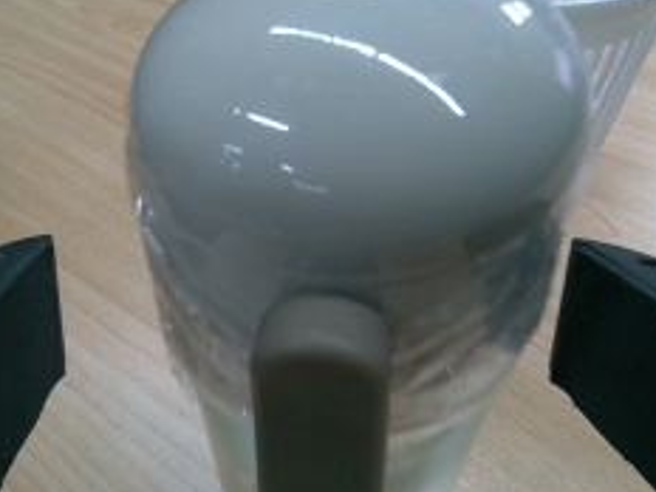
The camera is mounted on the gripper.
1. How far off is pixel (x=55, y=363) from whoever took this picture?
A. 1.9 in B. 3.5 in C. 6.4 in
B.
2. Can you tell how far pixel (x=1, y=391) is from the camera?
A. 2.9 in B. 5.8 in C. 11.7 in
A.
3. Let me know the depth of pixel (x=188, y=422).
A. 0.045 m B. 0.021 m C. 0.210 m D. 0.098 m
C.
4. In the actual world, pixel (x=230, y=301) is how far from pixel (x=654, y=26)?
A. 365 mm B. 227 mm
B.
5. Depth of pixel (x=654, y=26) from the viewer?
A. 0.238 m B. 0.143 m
A.
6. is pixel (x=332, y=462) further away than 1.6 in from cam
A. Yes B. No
A.
